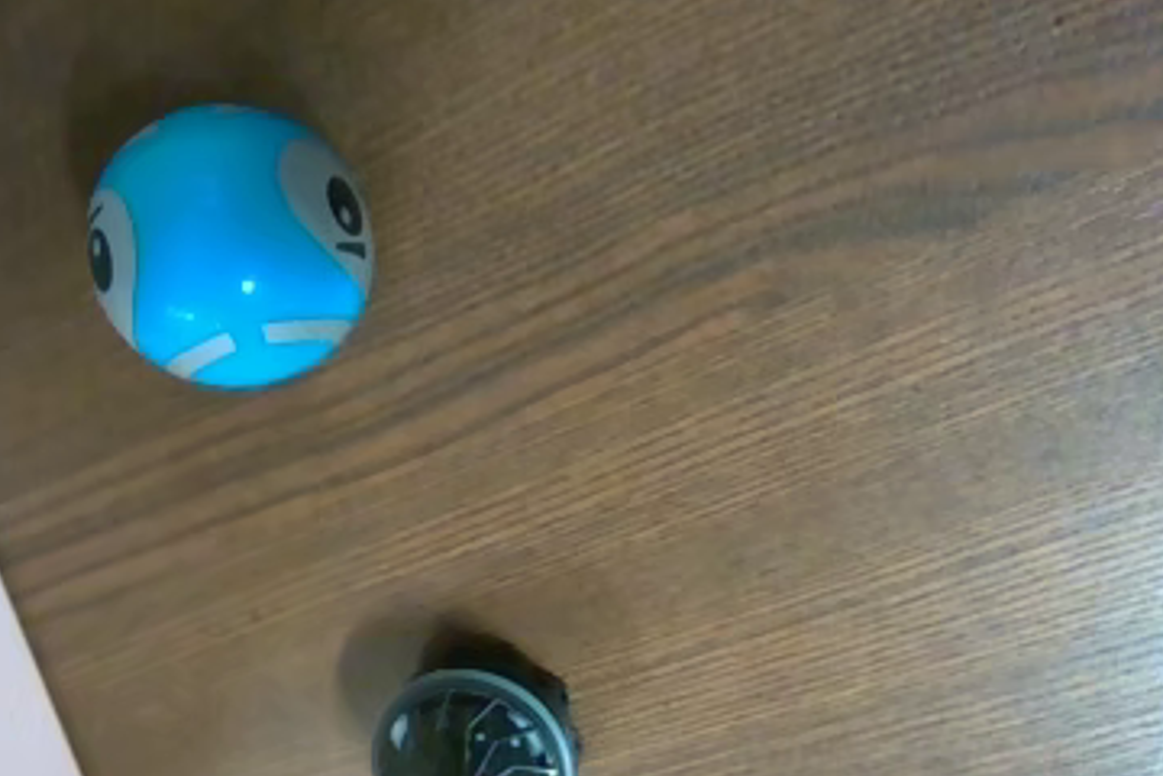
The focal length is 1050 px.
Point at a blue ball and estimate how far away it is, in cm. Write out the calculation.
Pixel: (227, 208)
Opposite edges: (88, 247), (373, 247)
Size in pixels = 373 - 88 = 285 px
True size ≈ 5.8 cm
Depth = focal length × true size / size in pixels = 1050 × 5.8 / 285 = 21.4 cm
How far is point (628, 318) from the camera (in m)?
0.249
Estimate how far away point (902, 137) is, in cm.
22.6
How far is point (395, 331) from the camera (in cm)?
26.2
